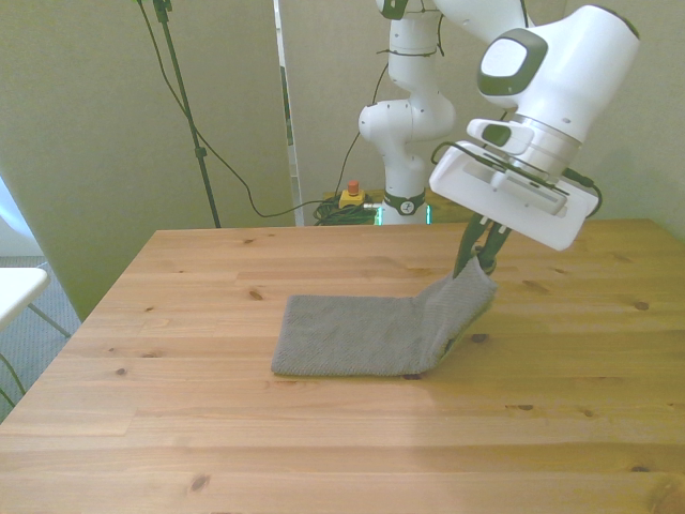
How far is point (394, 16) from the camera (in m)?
0.829
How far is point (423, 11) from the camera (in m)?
0.816
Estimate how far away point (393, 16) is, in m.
0.829
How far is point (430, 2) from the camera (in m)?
0.799
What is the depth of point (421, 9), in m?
0.810
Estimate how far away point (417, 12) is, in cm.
81.8
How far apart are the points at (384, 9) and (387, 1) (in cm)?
1.9
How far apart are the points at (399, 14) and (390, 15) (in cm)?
1.9
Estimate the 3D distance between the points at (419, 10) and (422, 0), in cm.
2.0
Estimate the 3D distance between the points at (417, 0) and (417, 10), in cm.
2.1
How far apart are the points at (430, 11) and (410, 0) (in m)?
0.051
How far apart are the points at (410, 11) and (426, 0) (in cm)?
3.5
